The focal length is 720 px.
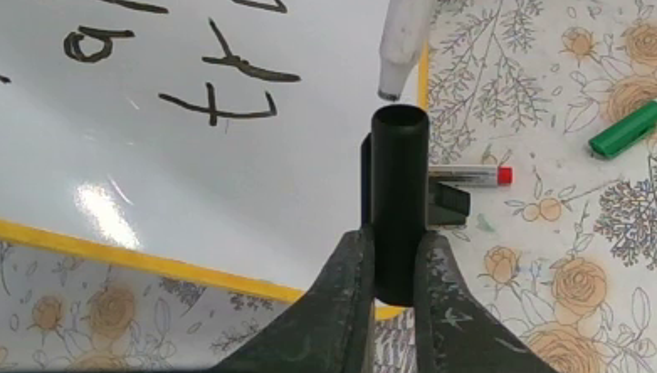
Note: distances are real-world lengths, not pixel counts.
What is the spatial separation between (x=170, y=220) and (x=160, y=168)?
2.2cm

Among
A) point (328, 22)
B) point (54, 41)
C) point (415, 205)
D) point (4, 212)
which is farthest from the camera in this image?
point (328, 22)

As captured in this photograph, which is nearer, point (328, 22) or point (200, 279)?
point (200, 279)

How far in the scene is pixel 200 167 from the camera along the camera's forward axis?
0.305 meters

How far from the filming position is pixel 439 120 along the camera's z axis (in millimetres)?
405

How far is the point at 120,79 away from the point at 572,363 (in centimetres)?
23.7

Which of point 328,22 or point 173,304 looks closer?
point 328,22

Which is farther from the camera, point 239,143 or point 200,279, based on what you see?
point 239,143

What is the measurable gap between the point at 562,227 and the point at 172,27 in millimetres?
211

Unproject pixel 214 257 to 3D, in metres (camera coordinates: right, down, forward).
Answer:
(-0.044, 0.028, 0.296)

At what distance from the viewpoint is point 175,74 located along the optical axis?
312 mm

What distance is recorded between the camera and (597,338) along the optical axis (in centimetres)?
33.3

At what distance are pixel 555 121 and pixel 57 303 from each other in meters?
0.294

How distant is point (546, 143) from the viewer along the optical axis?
1.249 ft

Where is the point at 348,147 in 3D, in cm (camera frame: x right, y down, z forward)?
(1.1, -1.9, 35.0)

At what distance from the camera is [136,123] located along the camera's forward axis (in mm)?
296

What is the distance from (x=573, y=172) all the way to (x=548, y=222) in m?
0.032

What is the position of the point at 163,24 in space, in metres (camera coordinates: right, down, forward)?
(-0.070, -0.070, 0.317)

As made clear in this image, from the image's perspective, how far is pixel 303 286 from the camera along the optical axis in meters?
0.313

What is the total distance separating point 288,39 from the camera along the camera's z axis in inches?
13.77

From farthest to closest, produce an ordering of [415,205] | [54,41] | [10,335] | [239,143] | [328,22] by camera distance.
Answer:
[10,335]
[328,22]
[239,143]
[54,41]
[415,205]

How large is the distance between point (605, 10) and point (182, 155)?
259 mm

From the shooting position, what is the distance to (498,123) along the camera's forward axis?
15.51 inches
